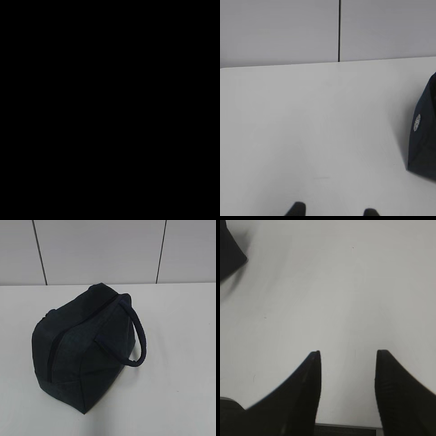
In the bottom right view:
In the camera's picture, would you move the gripper up or down to point at the lunch bag at pixel <221, 252>? up
Tell me how far into the scene the lunch bag at pixel <221, 252> sits, measured from the camera. about 0.407 metres
You're trying to reach the lunch bag at pixel <221, 252>. Move left or right? left
